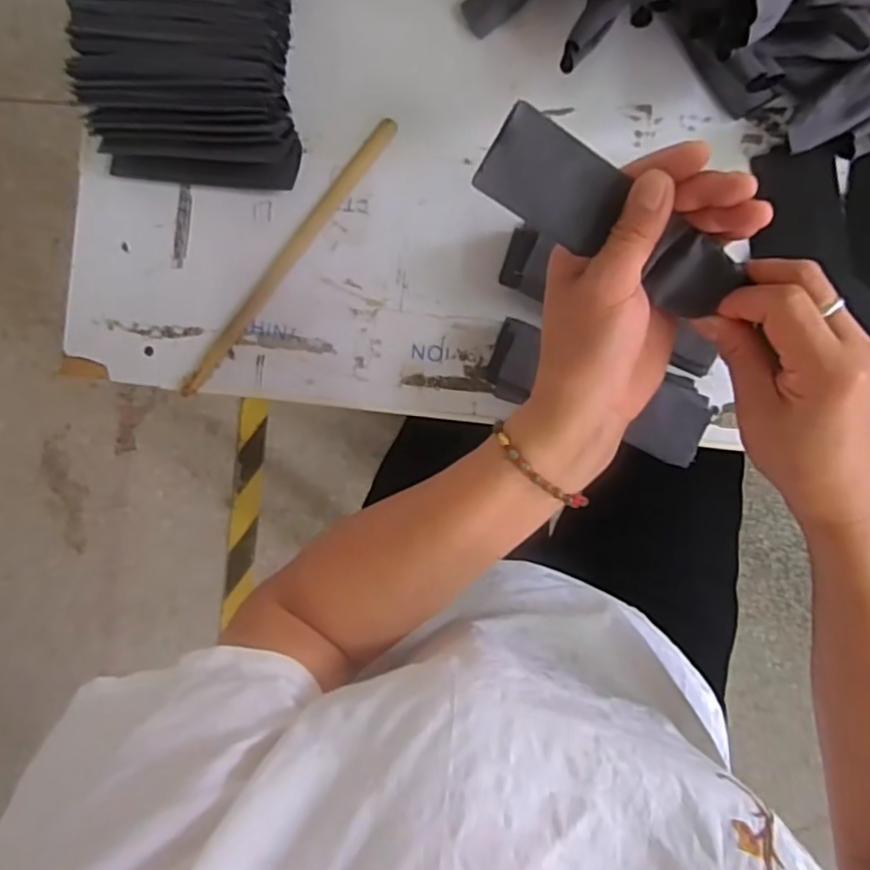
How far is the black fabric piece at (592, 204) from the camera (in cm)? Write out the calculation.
Opposite edges: (494, 141), (720, 303)
Actual size: about 13.6 cm
Size in pixels = sqrt((720 - 494)^2 + (303 - 141)^2) = 278 px
Focal length: about 650 px
Distance = focal length * actual size / size in pixels = 650 * 13.6 / 278 = 31.8 cm
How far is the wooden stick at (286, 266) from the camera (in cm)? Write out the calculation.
Opposite edges: (393, 121), (183, 395)
Actual size: about 27.6 cm
Size in pixels = sqrt((393 - 183)^2 + (395 - 121)^2) = 345 px
Distance = focal length * actual size / size in pixels = 650 * 27.6 / 345 = 52.0 cm
